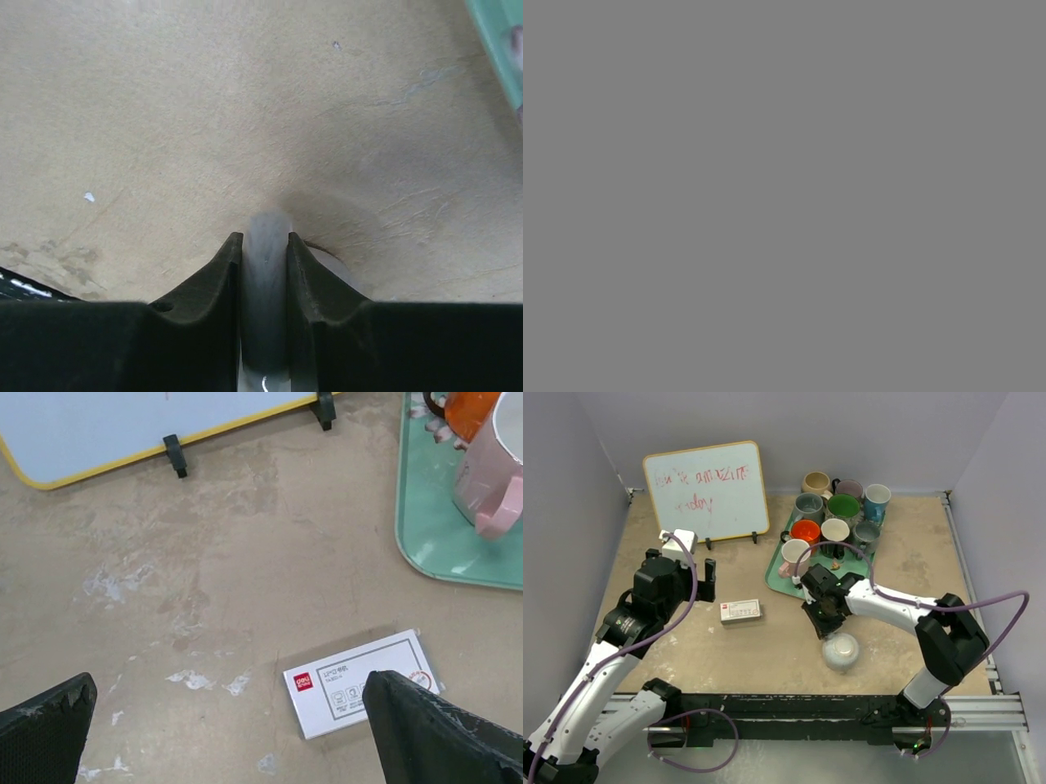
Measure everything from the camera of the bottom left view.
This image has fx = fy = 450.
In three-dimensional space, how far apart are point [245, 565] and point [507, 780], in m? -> 0.350m.
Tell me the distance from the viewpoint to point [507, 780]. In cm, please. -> 7.5cm.
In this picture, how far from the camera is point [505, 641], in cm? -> 38.7cm.
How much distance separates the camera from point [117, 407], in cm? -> 40.5cm.
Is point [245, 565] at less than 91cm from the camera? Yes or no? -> Yes.
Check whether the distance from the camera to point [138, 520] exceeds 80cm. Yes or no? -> No.
